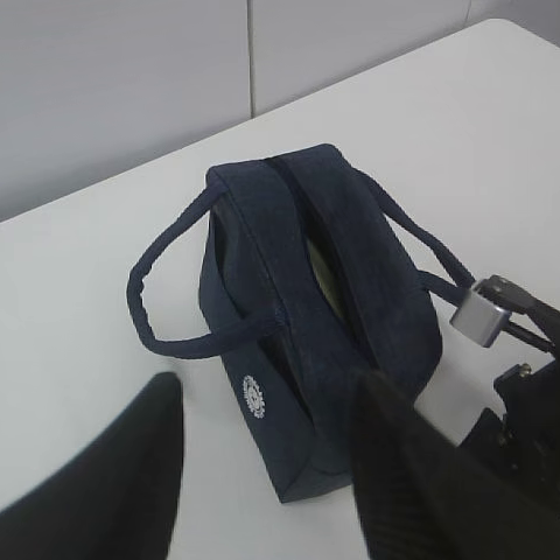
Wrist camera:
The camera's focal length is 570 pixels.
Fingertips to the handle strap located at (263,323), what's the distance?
0.236 m
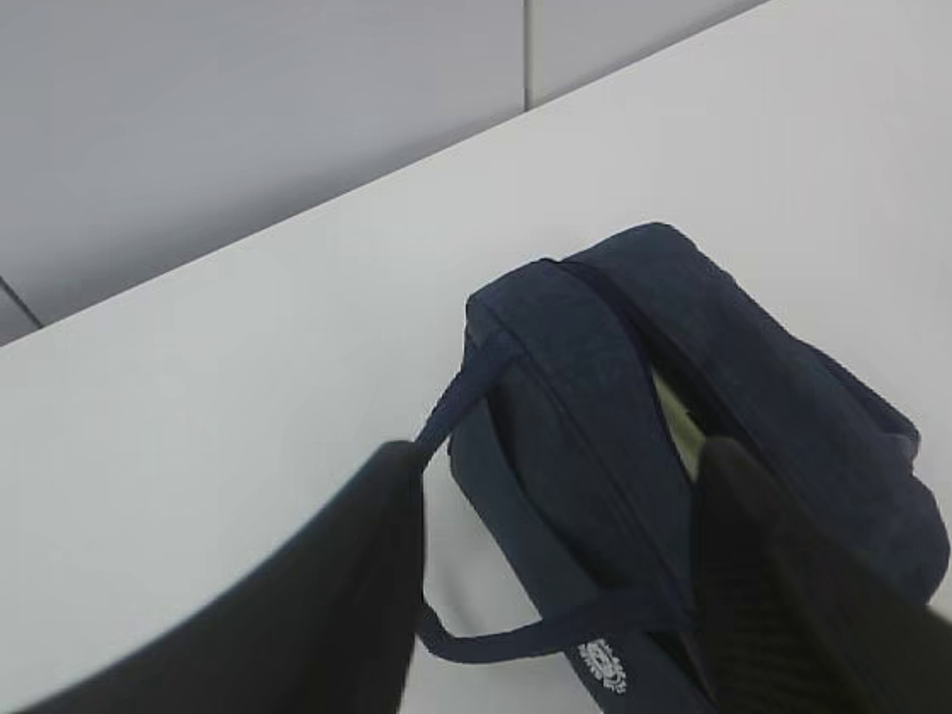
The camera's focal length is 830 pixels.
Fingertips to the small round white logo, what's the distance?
0.308 m
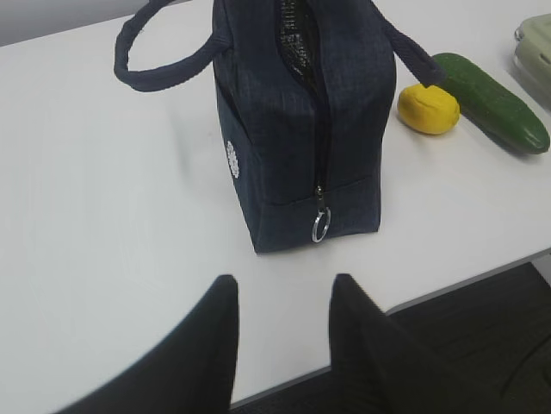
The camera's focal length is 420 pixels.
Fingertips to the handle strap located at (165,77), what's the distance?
0.192 m
